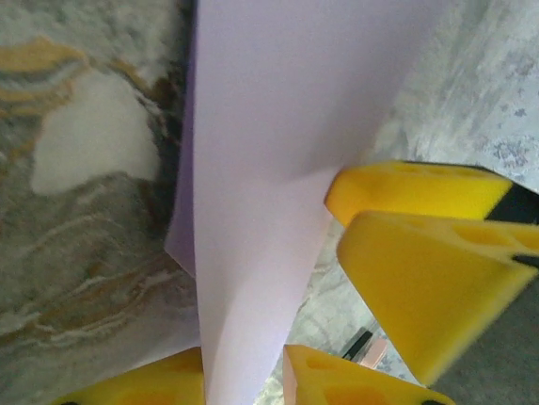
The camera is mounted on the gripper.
What's the move from fingertips to the paper at (266, 141), per gripper axis? Give it in inches. Use signs: + is right and up and forward.
Answer: (+0.2, +2.0, +0.8)
